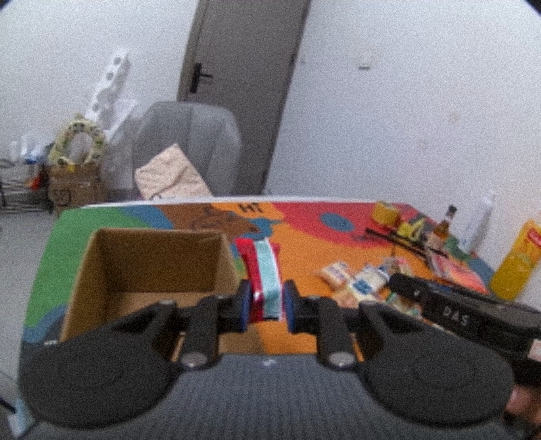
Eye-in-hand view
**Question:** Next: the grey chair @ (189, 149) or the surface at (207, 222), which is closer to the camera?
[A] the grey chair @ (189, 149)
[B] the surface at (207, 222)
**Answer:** [B]

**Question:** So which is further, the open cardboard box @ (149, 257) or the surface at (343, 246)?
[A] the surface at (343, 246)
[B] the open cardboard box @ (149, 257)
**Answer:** [A]

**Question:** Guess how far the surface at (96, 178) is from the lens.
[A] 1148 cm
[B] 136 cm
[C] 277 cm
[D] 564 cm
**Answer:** [B]

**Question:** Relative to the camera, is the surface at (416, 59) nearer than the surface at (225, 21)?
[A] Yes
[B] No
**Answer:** [A]

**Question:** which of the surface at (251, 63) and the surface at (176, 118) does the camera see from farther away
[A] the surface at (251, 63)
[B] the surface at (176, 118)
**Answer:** [A]

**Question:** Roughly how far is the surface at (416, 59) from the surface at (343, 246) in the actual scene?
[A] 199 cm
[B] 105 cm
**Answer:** [B]

